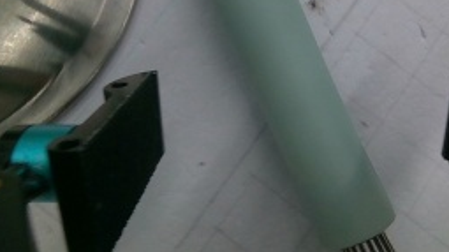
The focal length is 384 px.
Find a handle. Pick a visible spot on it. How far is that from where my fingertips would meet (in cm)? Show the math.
Where the fingertips would meet: at (298, 101), depth ≈ 11.4 cm
Handle: at (280, 67), depth ≈ 11.0 cm
Forward = object depth − fingertip depth = 11.0 − 11.4 = -0.4 cm
Right of the fingertips ≈ -0.5 cm
Down from the fingertips ≈ -1.0 cm
Total distance = √(forward² + right² + down²) = √((-0.4)² + (-0.5)² + (-1.0)²) = 1.2 cm
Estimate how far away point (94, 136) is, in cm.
6.6
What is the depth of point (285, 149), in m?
0.113
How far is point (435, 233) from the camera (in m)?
0.124
